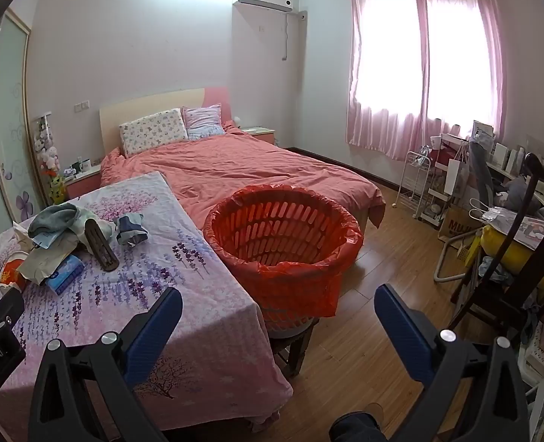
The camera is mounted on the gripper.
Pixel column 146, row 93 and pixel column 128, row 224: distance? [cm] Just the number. 234.1
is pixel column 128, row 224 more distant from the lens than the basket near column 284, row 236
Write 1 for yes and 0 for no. 0
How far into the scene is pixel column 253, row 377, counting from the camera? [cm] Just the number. 27.7
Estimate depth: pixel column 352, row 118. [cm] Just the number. 243.1
